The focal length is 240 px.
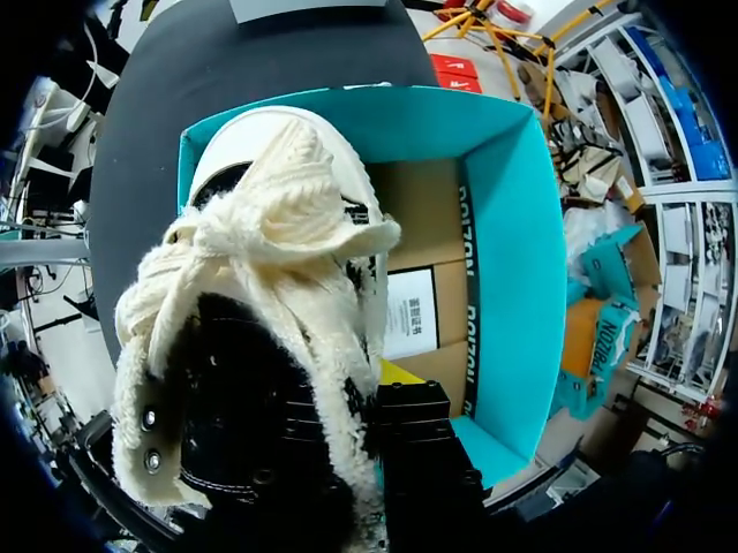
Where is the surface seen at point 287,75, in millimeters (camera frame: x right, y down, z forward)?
(-122, -292, 254)

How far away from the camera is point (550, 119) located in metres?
1.08

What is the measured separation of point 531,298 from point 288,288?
0.23 metres

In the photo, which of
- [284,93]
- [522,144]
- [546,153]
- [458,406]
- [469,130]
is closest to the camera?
[546,153]

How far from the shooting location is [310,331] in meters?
0.06

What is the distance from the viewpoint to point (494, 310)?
257 millimetres

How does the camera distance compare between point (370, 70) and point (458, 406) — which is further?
point (458, 406)

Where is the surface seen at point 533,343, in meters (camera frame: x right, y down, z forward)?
(0.166, 0.072, 0.201)

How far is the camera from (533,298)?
19.9 cm

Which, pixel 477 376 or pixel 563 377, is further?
pixel 563 377

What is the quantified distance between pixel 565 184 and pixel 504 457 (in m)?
1.53

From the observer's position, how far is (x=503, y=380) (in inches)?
9.68

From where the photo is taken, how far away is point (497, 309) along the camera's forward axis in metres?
0.25

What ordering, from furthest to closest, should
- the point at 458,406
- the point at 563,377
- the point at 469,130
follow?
the point at 563,377 > the point at 458,406 > the point at 469,130

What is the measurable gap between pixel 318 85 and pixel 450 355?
425mm

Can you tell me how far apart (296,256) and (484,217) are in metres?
0.25

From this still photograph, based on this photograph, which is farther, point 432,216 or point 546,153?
point 432,216

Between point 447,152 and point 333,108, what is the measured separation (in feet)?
0.56

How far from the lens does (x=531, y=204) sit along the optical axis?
0.18 metres

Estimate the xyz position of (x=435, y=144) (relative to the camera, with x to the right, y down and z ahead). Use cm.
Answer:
(7.1, -14.2, 23.4)

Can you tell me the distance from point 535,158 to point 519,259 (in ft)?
0.34

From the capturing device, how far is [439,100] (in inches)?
5.74

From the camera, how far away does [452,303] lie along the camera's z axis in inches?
12.20
